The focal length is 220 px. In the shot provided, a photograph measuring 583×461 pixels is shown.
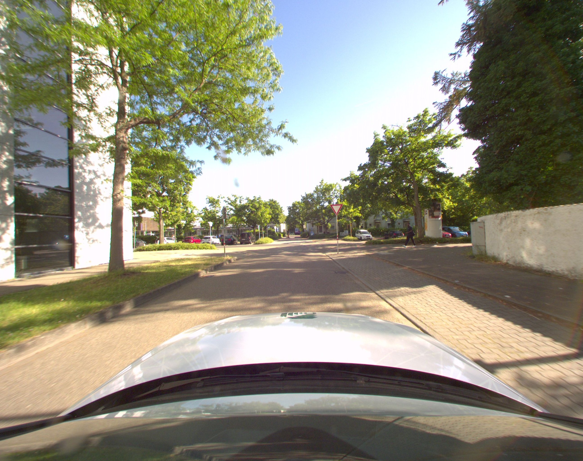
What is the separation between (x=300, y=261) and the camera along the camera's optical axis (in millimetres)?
11234

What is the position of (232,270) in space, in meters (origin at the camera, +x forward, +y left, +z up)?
(9.42, 2.72, -1.74)

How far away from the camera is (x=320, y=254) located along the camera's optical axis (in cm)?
1429

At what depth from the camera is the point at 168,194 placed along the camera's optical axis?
24.2 m

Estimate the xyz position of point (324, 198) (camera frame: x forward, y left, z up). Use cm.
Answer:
(4223, -565, 581)

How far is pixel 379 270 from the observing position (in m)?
7.94

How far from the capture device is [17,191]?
8.14 m

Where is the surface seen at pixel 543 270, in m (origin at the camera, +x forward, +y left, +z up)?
(5.77, -6.56, -1.08)

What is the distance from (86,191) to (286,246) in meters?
15.2

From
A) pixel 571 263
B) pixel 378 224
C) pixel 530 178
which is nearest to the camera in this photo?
pixel 571 263

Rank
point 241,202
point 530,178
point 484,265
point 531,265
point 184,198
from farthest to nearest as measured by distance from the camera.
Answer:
point 241,202 > point 184,198 > point 530,178 > point 484,265 > point 531,265

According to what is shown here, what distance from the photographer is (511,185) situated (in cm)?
807

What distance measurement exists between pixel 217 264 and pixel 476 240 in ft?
37.1

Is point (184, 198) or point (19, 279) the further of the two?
point (184, 198)

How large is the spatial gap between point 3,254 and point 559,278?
1664 cm

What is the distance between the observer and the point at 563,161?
23.9 ft

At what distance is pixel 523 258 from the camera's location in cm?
646

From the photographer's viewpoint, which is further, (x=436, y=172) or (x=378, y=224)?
(x=378, y=224)

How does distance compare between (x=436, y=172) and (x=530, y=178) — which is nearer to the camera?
(x=530, y=178)

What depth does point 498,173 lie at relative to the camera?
7.69 metres

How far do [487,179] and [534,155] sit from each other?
1725 millimetres

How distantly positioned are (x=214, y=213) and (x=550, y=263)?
43153 millimetres

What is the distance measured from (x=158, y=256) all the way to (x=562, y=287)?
720 inches
